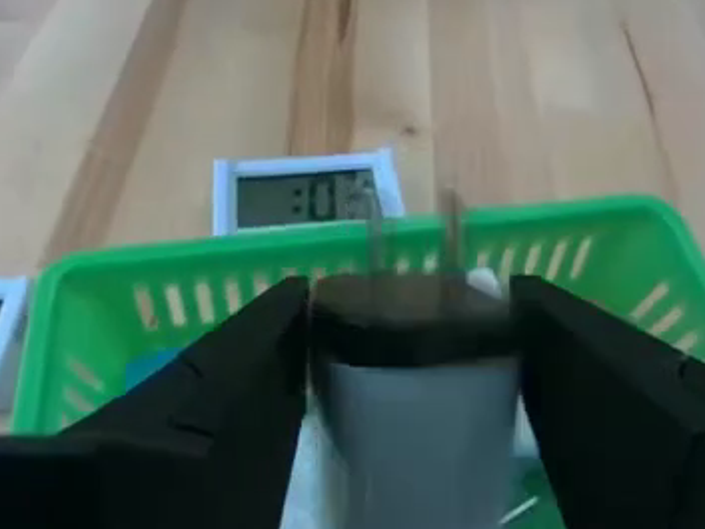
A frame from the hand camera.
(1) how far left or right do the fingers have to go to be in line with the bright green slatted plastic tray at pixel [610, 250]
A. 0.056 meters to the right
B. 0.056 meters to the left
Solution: A
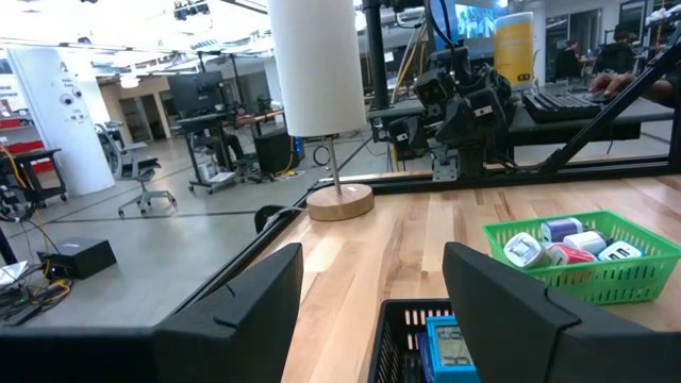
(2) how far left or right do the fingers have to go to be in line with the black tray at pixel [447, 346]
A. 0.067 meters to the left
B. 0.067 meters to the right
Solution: B
